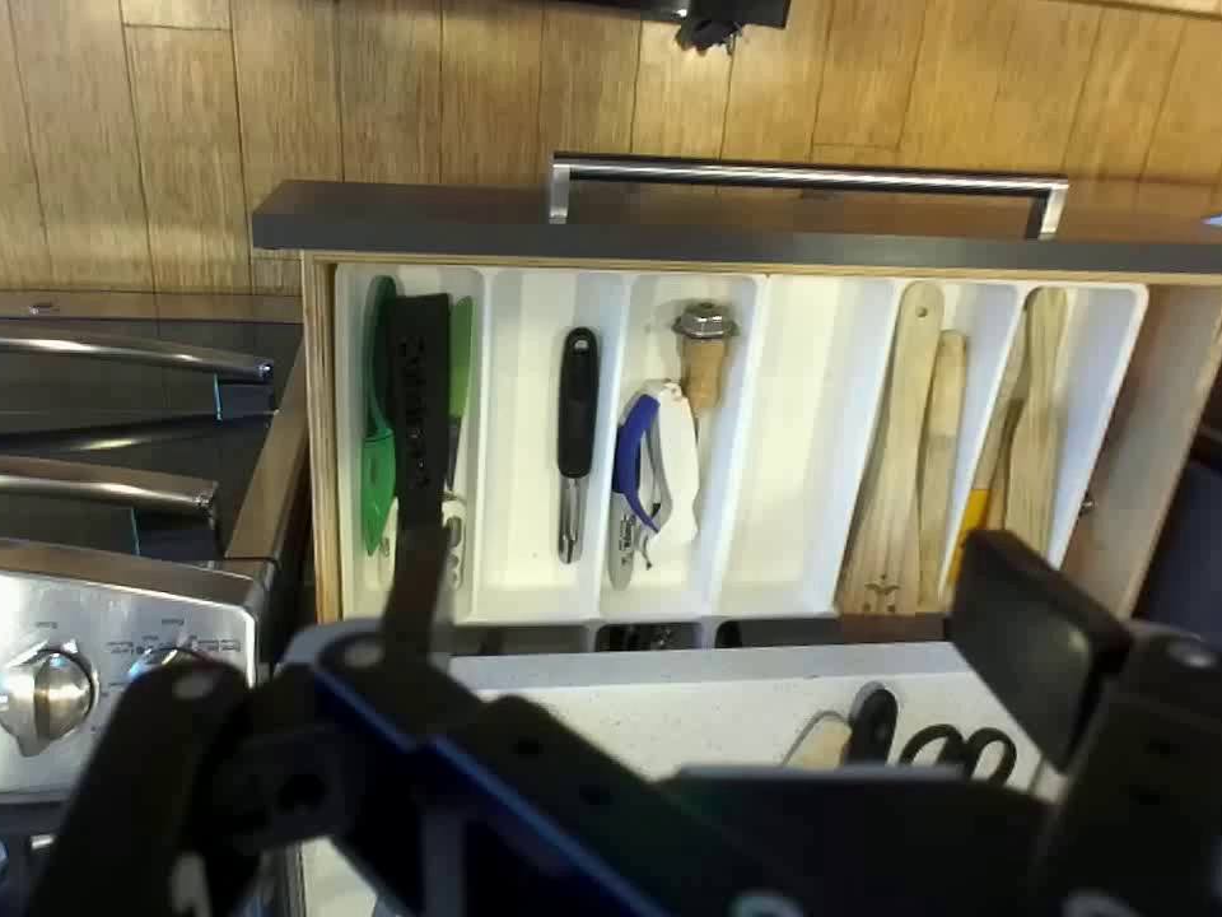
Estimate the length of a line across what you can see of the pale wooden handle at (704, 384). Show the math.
True size ≈ 5.5 cm
Opposite edges: (704, 339), (704, 413)
Size in the image = 413 - 339 = 74 px
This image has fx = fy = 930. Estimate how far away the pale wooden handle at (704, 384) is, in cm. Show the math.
Depth = focal length * true size / size in the image = 930 * 5.5 / 74 = 69.1 cm
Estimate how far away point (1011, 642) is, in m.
0.142
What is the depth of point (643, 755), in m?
0.642
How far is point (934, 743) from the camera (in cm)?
68.1
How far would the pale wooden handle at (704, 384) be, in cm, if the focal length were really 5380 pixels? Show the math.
Depth = focal length * true size / size in the image = 5380 * 5.5 / 74 = 399.9 cm
